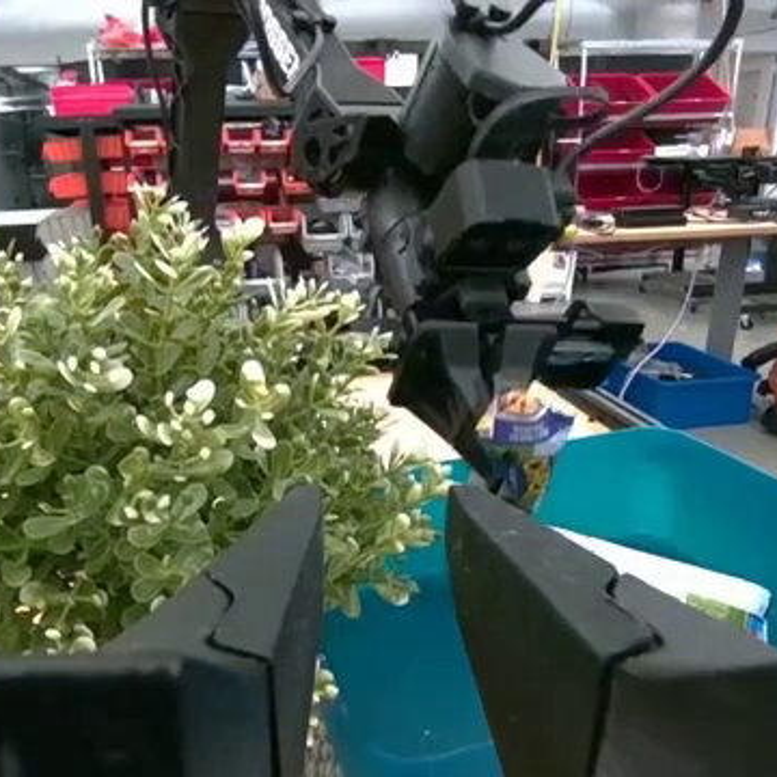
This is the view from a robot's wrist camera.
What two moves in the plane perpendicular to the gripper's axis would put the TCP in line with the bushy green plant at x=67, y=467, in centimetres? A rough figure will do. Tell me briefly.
Go 7 centimetres left and 2 centimetres down.

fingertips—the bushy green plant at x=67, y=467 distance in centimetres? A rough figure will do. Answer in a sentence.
The distance from the fingertips to the bushy green plant is 9 centimetres.

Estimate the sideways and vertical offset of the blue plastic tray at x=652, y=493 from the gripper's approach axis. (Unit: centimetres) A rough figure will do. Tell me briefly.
It's 19 centimetres right and 15 centimetres down.

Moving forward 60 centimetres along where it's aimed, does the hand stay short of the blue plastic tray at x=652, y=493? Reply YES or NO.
NO

